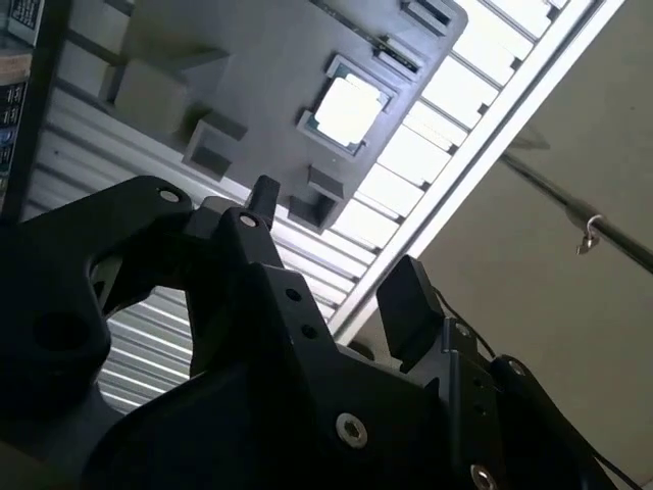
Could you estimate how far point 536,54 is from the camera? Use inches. I'd estimate 12 in.
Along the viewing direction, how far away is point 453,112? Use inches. 13 in.
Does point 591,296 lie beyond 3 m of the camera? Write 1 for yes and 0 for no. 0
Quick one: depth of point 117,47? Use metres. That's 0.31 m.
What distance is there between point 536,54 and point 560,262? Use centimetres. Around 129 cm, point to point.
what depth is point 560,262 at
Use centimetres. Roughly 140 cm from the viewpoint.
